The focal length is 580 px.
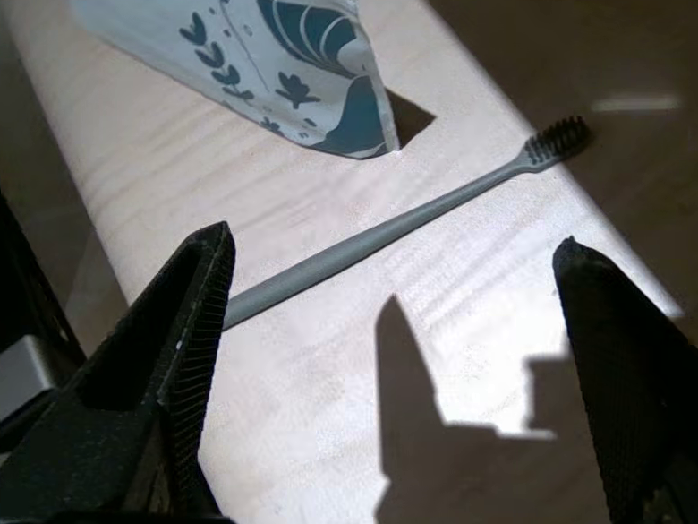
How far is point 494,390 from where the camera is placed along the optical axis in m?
0.214

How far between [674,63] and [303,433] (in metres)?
0.197

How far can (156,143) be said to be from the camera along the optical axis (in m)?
0.295

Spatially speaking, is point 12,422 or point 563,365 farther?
point 12,422

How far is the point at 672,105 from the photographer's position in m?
0.208

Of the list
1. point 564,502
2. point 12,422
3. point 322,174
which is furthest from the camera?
point 12,422

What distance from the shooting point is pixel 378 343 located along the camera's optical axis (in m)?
0.232

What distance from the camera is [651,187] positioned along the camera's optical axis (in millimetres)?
207

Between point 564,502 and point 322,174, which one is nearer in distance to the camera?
point 564,502

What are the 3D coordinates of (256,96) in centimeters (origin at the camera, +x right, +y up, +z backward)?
(-3.7, 6.6, -23.3)

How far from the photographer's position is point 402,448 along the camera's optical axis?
8.71 inches

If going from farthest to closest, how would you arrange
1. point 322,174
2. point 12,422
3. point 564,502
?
1. point 12,422
2. point 322,174
3. point 564,502

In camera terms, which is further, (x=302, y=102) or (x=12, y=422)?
(x=12, y=422)

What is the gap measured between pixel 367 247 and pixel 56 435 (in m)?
0.176

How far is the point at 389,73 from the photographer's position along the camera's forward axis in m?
0.253

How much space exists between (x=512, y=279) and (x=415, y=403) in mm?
60

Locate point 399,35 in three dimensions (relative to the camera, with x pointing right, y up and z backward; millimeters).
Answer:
(22, 99, -255)

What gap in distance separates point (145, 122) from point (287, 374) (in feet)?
0.508

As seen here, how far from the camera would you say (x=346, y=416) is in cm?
23.0

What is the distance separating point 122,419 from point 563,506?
0.175 metres

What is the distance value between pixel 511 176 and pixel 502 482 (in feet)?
0.372

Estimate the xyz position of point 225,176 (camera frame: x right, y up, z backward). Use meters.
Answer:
(-0.058, 0.040, -0.274)

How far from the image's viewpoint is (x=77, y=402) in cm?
7.4
